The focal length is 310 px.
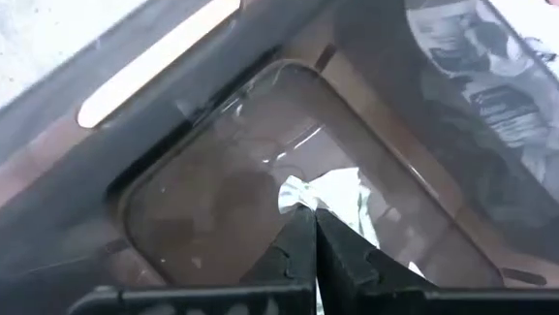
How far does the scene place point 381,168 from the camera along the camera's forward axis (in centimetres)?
15.8

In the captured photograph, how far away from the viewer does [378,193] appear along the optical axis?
0.514 feet

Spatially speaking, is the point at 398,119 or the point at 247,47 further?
the point at 398,119

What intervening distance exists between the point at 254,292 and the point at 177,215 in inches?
4.64

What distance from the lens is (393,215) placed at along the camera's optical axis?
0.513ft

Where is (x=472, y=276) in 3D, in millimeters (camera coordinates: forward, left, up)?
(158, -101, -62)

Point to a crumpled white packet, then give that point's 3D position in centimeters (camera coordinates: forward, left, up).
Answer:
(329, 199), at (15.2, -2.5, -2.0)

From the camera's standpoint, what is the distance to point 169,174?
0.146m

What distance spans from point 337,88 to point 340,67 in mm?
12

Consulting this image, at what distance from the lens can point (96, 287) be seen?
13.4cm

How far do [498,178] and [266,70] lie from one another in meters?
0.135

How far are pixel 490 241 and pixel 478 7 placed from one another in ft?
0.398

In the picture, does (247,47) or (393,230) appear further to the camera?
(393,230)

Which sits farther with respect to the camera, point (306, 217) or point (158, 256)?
point (158, 256)

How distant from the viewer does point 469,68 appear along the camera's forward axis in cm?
15.4

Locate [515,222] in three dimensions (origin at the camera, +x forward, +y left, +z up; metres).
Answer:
(0.162, -0.127, -0.035)

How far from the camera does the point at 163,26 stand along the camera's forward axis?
0.272 feet

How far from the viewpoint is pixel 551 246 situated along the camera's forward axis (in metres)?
0.160
